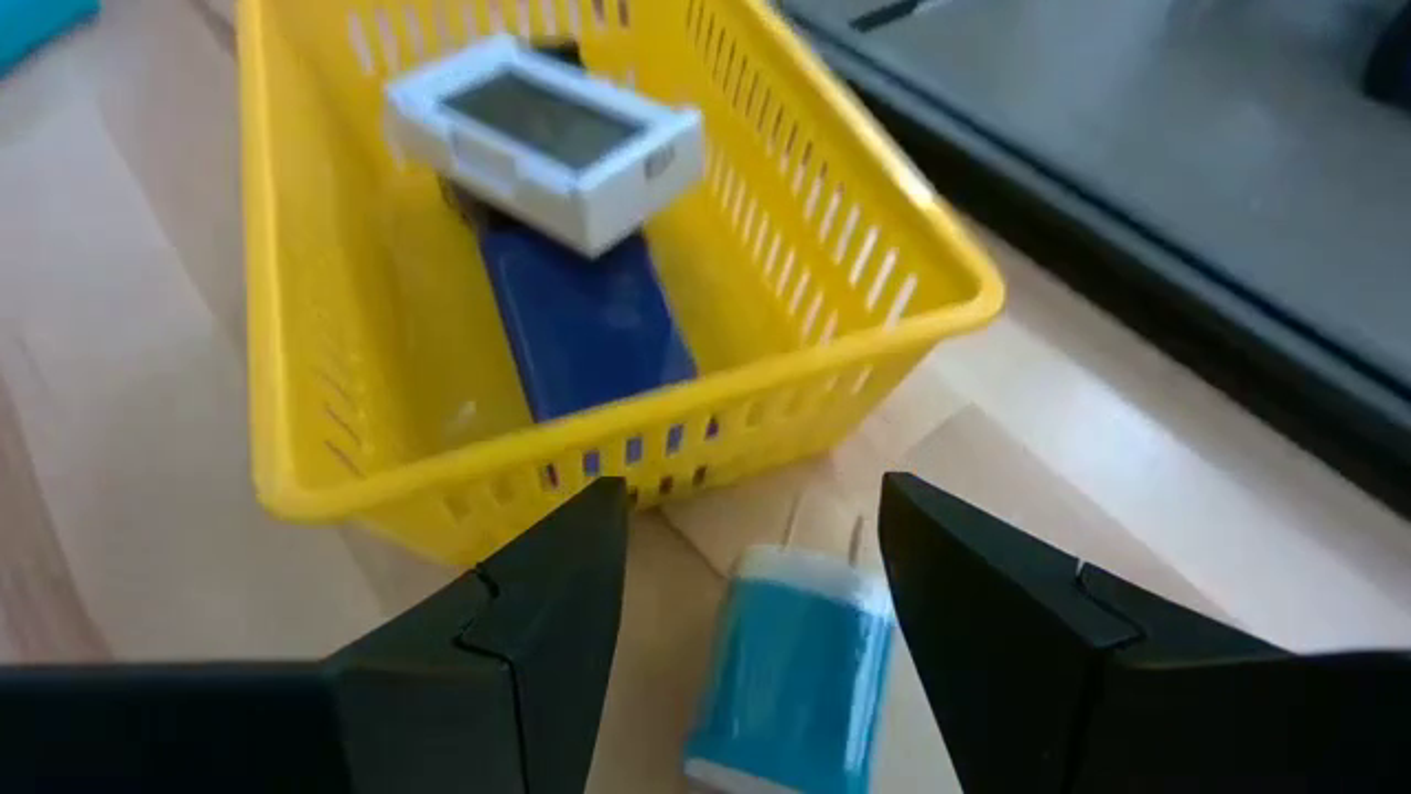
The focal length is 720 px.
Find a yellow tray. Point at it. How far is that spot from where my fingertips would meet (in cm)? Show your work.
Where the fingertips would meet: pixel (772, 513), depth ≈ 10.9 cm
Yellow tray: pixel (821, 265), depth ≈ 15.9 cm
Forward = object depth - fingertip depth = 15.9 - 10.9 = 5.0 cm
Right of the fingertips ≈ 1.6 cm
Down from the fingertips ≈ -4.6 cm
Straight-line distance = √(forward² + right² + down²) = √(5.0² + 1.6² + (-4.6)²) = 7.0 cm
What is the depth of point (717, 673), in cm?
10.8
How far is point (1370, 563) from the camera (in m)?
0.153
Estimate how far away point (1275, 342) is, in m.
0.160
